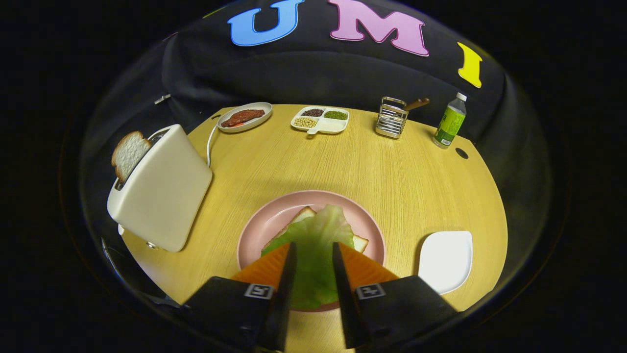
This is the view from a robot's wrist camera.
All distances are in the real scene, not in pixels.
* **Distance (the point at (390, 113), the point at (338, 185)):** 26.8 cm.
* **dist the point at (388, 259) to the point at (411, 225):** 8.0 cm.
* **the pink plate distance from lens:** 22.2 cm.
